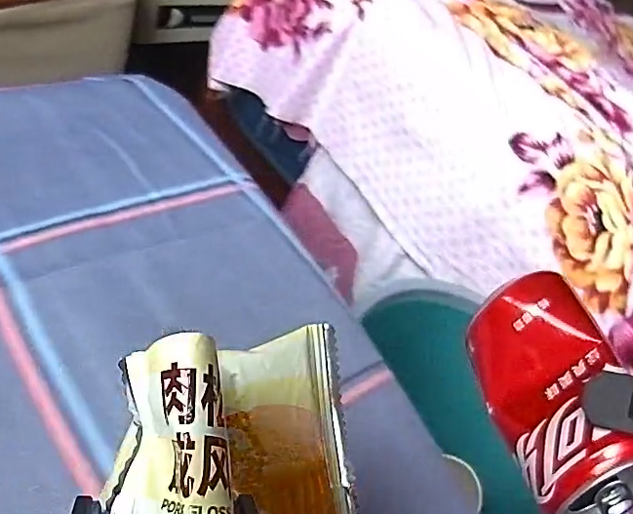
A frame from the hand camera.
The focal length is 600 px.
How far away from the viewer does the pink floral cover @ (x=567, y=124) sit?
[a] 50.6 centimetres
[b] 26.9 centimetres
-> a
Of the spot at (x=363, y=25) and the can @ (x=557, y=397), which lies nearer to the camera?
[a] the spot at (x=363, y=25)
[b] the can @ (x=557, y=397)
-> b
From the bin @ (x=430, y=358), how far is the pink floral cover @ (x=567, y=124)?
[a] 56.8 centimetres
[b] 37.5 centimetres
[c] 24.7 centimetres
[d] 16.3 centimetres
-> c
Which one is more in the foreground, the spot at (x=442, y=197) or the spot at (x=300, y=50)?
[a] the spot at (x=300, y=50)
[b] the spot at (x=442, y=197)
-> b
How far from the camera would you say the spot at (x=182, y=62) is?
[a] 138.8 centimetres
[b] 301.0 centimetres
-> a
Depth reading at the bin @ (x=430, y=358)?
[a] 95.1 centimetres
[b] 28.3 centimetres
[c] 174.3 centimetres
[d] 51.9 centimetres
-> d
